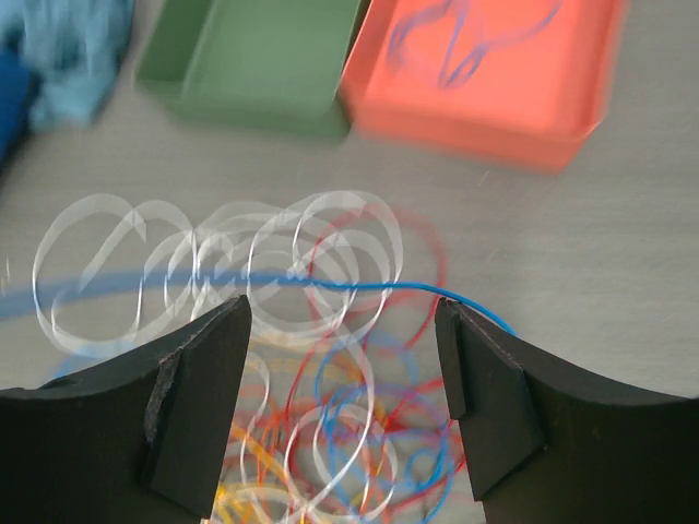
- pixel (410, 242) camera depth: 34 centimeters
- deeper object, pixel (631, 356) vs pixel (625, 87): pixel (625, 87)
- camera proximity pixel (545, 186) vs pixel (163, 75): pixel (545, 186)
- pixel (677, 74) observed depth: 34 centimeters
